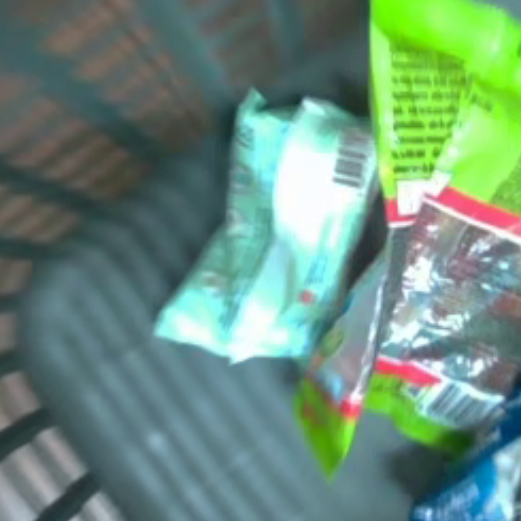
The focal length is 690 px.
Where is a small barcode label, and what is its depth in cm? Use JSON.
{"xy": [354, 149], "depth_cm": 28.4}
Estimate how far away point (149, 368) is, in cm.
32.1
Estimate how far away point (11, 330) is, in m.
0.30
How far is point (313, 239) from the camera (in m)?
0.29
